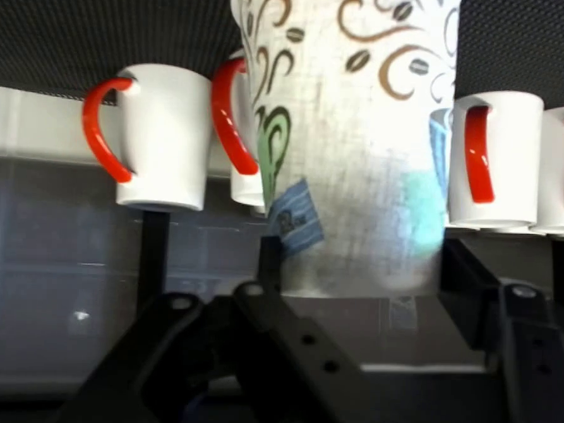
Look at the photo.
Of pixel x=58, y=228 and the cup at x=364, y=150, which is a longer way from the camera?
Pixel x=58, y=228.

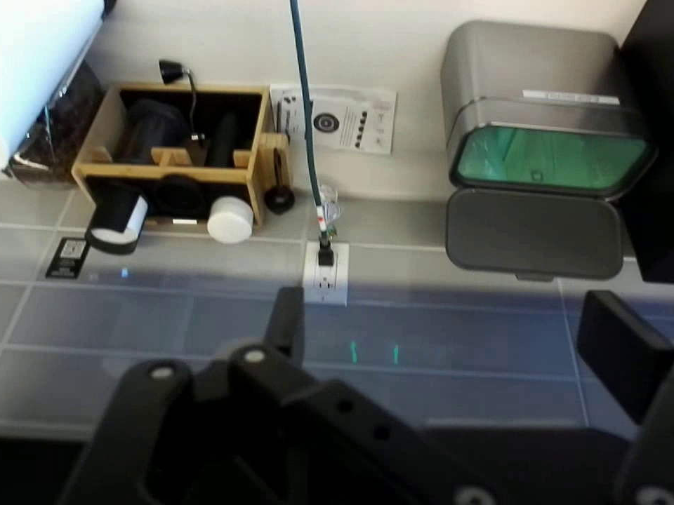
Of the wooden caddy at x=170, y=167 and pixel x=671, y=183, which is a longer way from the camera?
The wooden caddy at x=170, y=167.

